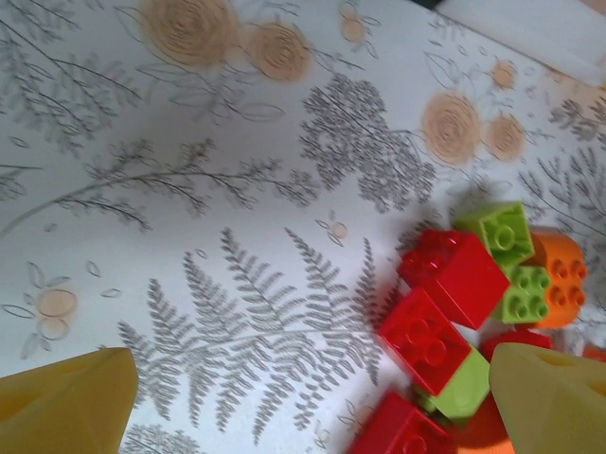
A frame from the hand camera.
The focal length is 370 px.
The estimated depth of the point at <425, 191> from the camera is 205 millimeters.
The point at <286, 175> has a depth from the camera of 176 millimeters.
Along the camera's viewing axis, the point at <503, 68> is 224 millimeters out.
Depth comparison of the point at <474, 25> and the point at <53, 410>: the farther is the point at <474, 25>.
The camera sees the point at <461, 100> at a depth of 213 millimeters.
